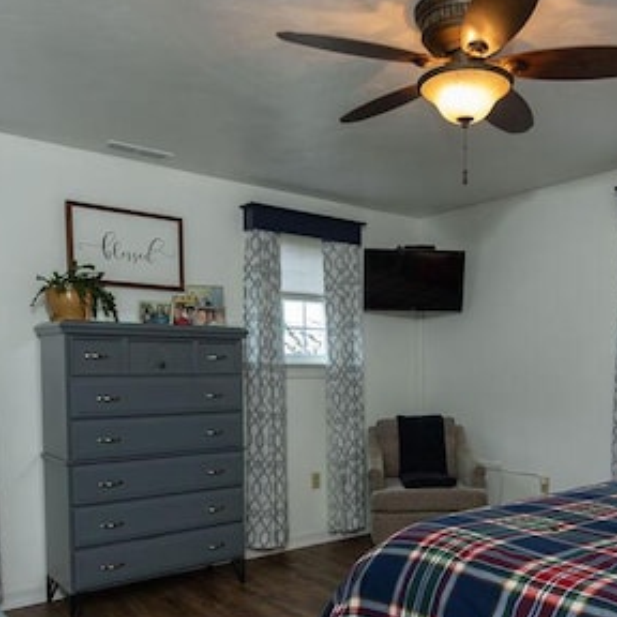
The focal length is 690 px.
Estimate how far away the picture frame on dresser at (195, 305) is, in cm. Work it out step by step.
Opposite edges: (171, 306), (226, 307)
Actual size ~ 33.0 cm
Size in the image = sqrt((226 - 171)**2 + (307 - 306)**2) = 55 px
Distance = focal length * actual size / size in the image = 690 * 33.0 / 55 = 414.0 cm
